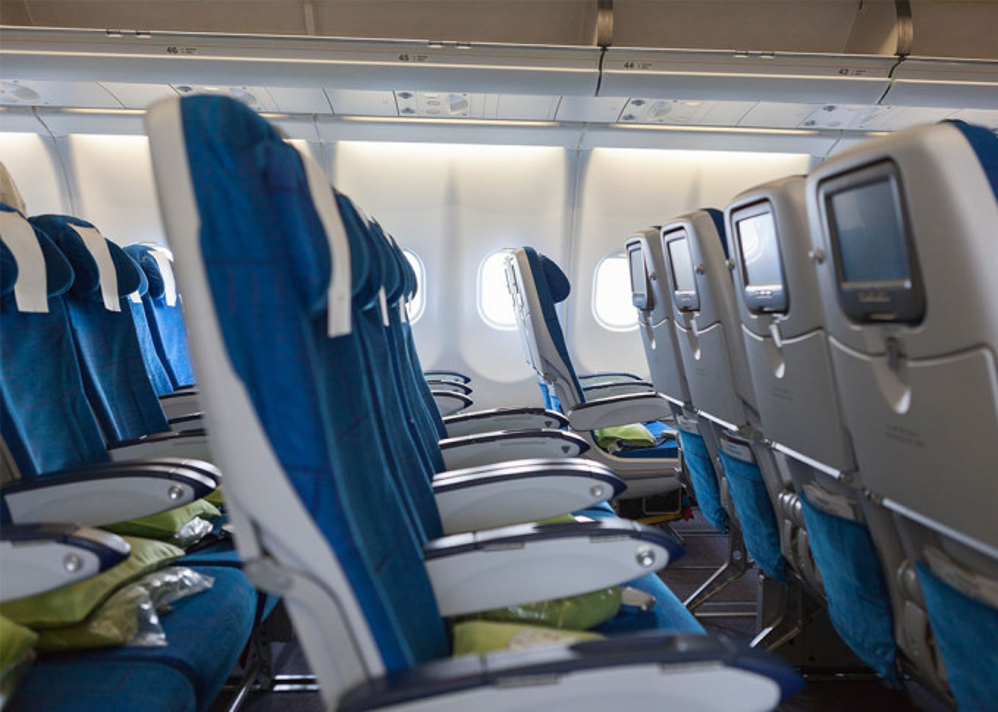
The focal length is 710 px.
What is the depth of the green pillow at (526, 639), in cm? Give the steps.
Opposite edges: (453, 645), (600, 635)
Real span ≈ 27.2 cm
Span in pixels = √((600 − 453)² + (645 − 635)²) = 147 px
Depth = focal length × real span ÷ span in pixels = 710 × 27.2 ÷ 147 = 131.4 cm
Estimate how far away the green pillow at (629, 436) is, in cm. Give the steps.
Opposite edges: (595, 441), (653, 434)
Real span ≈ 34.9 cm
Span in pixels = √((653 − 595)² + (441 − 434)²) = 58 px
Depth = focal length × real span ÷ span in pixels = 710 × 34.9 ÷ 58 = 427.2 cm
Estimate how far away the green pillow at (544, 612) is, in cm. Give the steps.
Opposite edges: (478, 618), (622, 590)
Real span ≈ 31.2 cm
Span in pixels = √((622 − 478)² + (618 − 590)²) = 147 px
Depth = focal length × real span ÷ span in pixels = 710 × 31.2 ÷ 147 = 150.7 cm
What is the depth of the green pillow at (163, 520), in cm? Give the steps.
Opposite edges: (122, 535), (218, 508)
Real span ≈ 29.5 cm
Span in pixels = √((218 − 122)² + (535 − 508)²) = 100 px
Depth = focal length × real span ÷ span in pixels = 710 × 29.5 ÷ 100 = 209.4 cm
